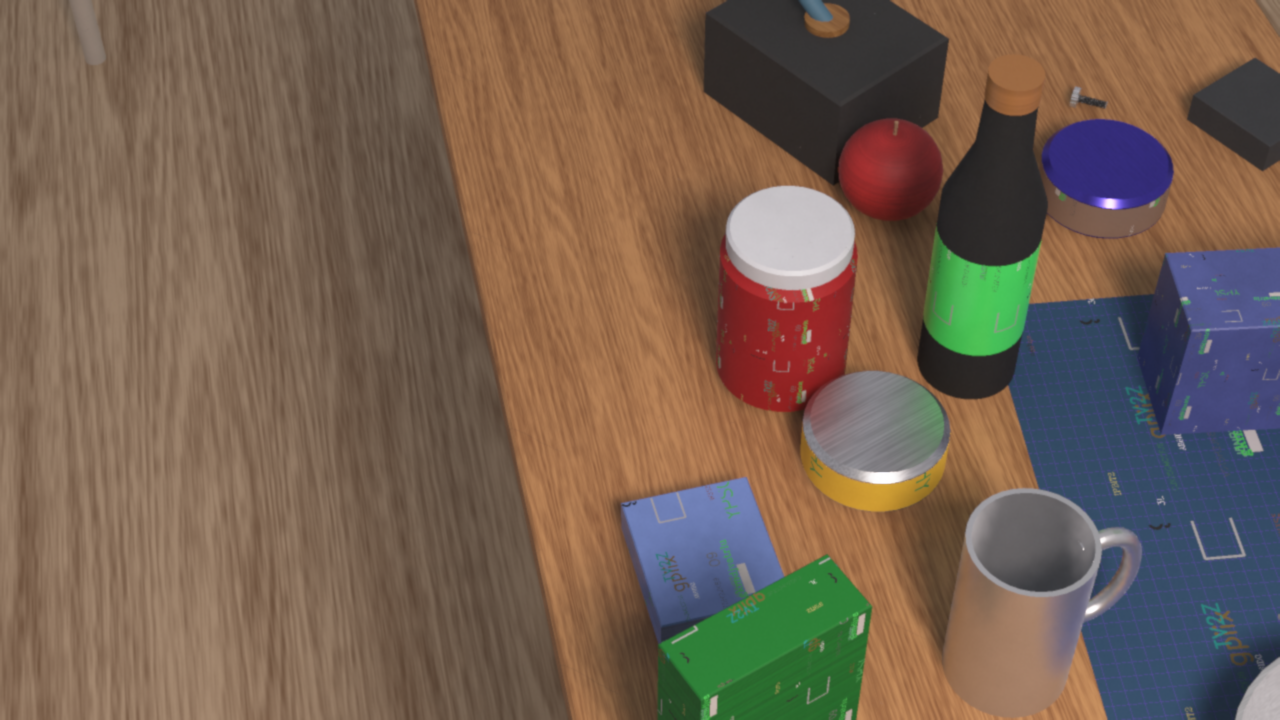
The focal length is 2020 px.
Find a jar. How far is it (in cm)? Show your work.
Location: (784, 296)
Opposite edges: (779, 411), (793, 186)
Size in the image = √((793 − 779)² + (411 − 186)²) = 225 px
Real size ≈ 13.6 cm
Distance from the camera = focal length × real size / size in the image = 2020 × 13.6 / 225 = 122.1 cm
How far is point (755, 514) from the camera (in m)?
1.136
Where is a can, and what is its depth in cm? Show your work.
Location: (874, 441)
Opposite edges: (802, 435), (947, 447)
Size in the image = √((947 − 802)² + (447 − 435)²) = 145 px
Real size ≈ 8.2 cm
Distance from the camera = focal length × real size / size in the image = 2020 × 8.2 / 145 = 114.2 cm
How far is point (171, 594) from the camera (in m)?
2.157
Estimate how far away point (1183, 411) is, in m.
1.188
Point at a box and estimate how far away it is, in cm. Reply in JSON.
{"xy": [1243, 112], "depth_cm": 136.0}
